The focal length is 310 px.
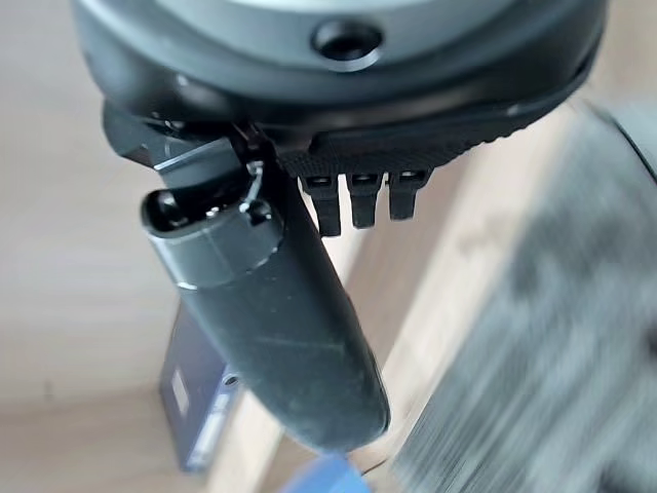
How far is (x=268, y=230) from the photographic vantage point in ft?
0.203

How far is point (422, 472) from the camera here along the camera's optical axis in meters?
0.727

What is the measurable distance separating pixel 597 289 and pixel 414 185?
58.4 cm

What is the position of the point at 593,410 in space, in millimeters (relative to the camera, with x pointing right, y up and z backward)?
(441, -253, -509)

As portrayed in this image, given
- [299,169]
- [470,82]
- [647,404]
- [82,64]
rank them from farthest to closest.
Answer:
[647,404] > [82,64] > [299,169] > [470,82]

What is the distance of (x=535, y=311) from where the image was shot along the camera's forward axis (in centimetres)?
57.8

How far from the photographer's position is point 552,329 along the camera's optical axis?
557 mm

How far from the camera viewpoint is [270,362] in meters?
0.077

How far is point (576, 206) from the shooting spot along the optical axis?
535 millimetres

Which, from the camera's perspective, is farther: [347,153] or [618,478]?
[618,478]

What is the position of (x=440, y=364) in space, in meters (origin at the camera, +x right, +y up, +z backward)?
(0.236, -0.222, -0.645)

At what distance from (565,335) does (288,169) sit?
25.72 inches

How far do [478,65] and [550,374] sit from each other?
68.1 centimetres

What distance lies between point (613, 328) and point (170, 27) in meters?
0.677

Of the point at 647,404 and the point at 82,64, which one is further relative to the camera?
the point at 647,404

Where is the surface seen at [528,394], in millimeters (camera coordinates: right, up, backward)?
(377, -258, -582)

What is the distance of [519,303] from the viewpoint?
0.597 m

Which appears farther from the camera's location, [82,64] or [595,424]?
[595,424]

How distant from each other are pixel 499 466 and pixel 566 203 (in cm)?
51.7

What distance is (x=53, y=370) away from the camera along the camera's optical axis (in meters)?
0.503

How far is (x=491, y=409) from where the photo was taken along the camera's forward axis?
0.628 meters

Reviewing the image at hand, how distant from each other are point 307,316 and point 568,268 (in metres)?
0.633

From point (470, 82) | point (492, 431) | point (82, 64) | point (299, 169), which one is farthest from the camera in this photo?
point (492, 431)
